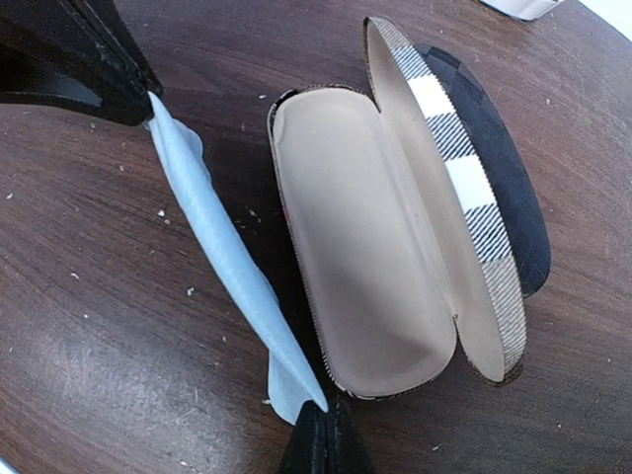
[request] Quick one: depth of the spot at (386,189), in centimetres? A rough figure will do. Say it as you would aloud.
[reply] sixteen centimetres
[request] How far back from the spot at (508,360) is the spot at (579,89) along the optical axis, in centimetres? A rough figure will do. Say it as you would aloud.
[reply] fifteen centimetres
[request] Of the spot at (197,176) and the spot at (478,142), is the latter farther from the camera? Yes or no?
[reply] yes
